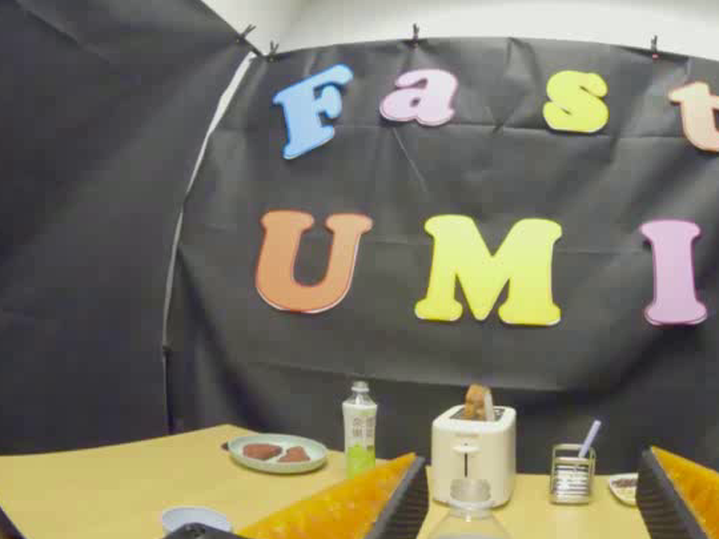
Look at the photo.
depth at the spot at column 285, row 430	990 mm
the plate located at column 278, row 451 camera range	756 mm
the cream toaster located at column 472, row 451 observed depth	555 mm
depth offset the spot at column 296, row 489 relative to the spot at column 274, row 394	-409 mm
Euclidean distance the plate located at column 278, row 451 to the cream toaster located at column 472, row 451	396 mm
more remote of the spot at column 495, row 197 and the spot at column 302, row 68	the spot at column 302, row 68
